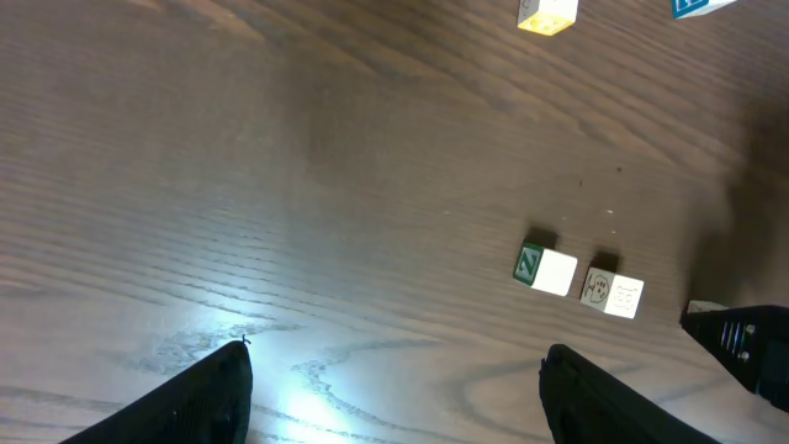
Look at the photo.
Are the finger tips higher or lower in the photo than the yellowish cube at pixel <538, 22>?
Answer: lower
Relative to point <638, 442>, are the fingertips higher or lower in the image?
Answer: higher
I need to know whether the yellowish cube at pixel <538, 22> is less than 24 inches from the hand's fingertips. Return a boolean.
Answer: true
